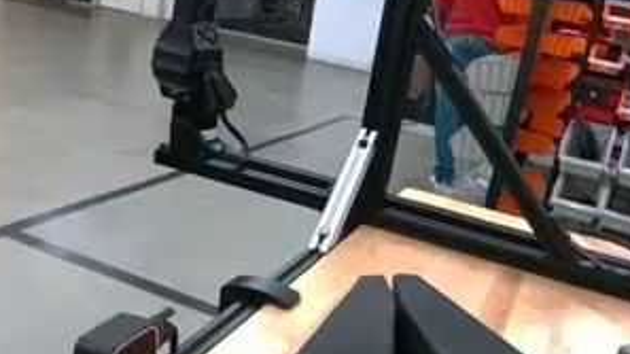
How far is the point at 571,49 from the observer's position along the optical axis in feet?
7.94

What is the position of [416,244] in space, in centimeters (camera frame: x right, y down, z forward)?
(11.3, 7.6, 75.6)

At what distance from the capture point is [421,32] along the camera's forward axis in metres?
0.72

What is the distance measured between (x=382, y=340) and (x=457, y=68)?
2.179 ft

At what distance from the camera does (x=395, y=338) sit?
0.276ft

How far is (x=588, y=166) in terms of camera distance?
2.19 metres

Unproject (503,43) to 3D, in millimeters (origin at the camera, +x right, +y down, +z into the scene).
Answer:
(753, -532, 2719)

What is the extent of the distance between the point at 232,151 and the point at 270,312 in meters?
0.39

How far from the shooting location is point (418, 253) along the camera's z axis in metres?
0.73

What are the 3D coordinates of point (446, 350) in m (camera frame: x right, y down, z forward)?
(0.015, 0.019, 0.075)

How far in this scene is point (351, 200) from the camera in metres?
0.73

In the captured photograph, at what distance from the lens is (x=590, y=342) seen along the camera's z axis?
1.928 ft

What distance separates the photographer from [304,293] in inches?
23.80

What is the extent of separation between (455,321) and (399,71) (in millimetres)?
668

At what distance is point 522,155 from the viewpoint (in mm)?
2596
